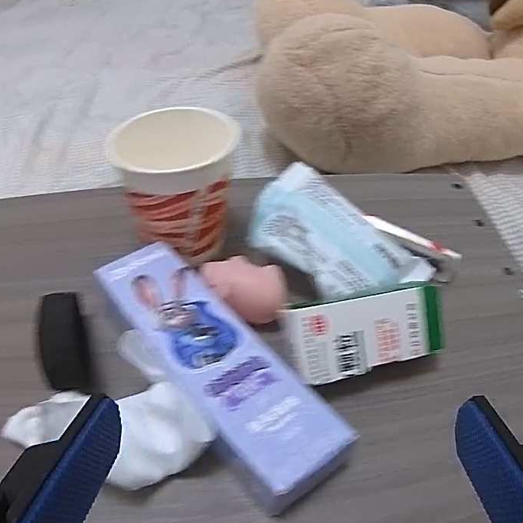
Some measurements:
Prompt: To pick up the toothpaste box at (x=337, y=339), how wide is it across? Write numbers in words.
Response: Four centimetres.

Prompt: Depth estimate for the blue-white packet at (x=303, y=221), please. Write numbers in words.
Response: Twenty-six centimetres.

Prompt: please estimate depth for the red-patterned paper cup at (x=171, y=155)
Write numbers in words.
Response: Twenty-seven centimetres.

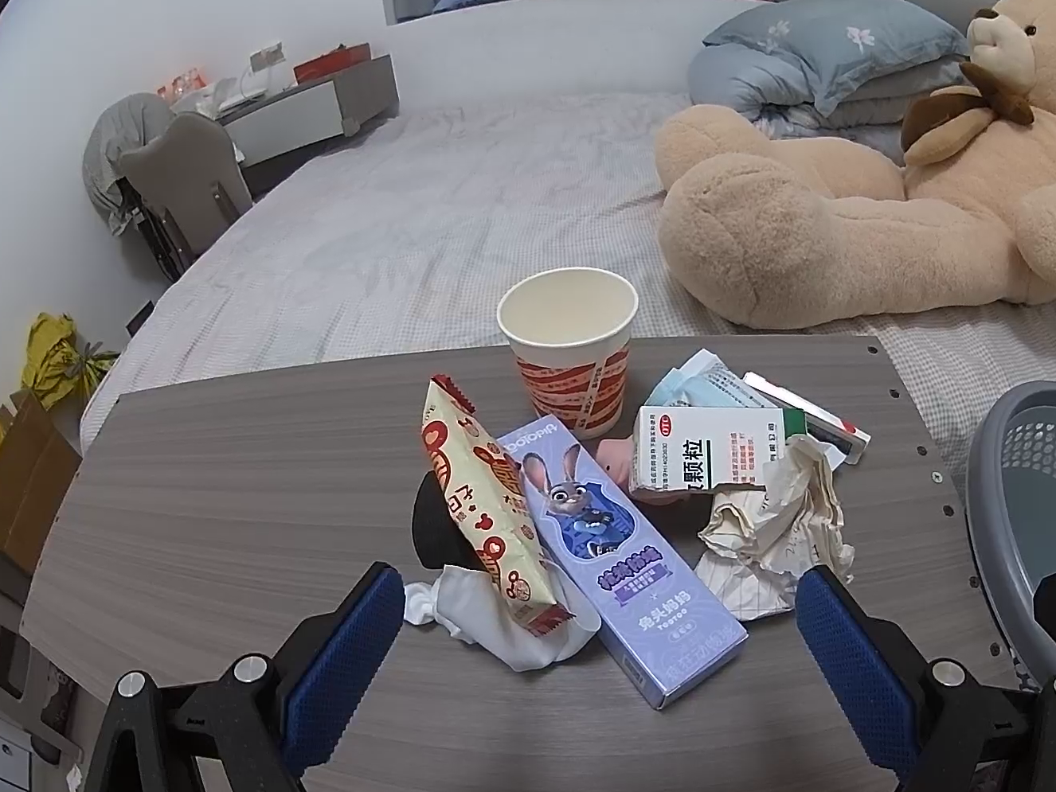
Prompt: Depth estimate for the white tissue at (x=761, y=539), please. Write numbers in words.
Response: Nineteen centimetres.

Prompt: please estimate depth for the paper cup at (x=562, y=320)
Write numbers in words.
Response: Twenty-seven centimetres.

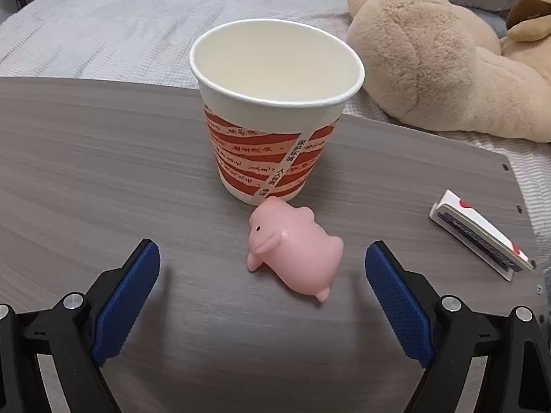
Prompt: Depth estimate for the paper cup at (x=277, y=83), please. Write numbers in words.
Response: Fourteen centimetres.

Prompt: please estimate depth for the pink pig toy at (x=287, y=240)
Write numbers in words.
Response: Twelve centimetres.

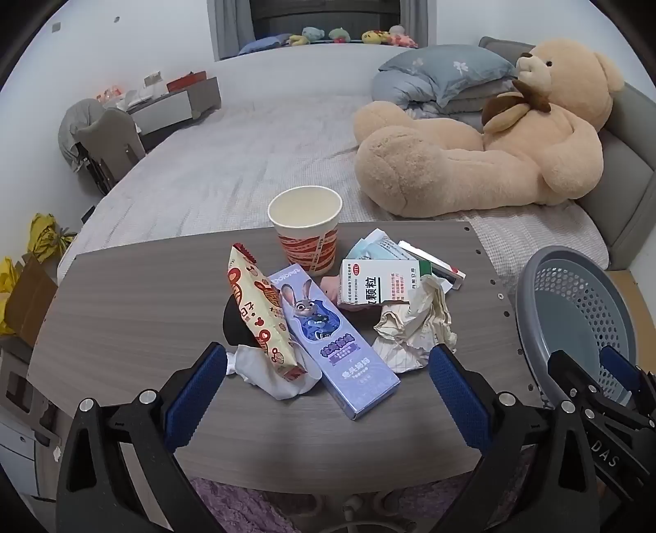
Prompt: Depth estimate for the large teddy bear at (x=472, y=173), please. Write numbers in words.
Response: Forty-four centimetres.

Prompt: please estimate depth for the paper cup at (x=304, y=213)
Write numbers in words.
Response: Twenty-six centimetres.

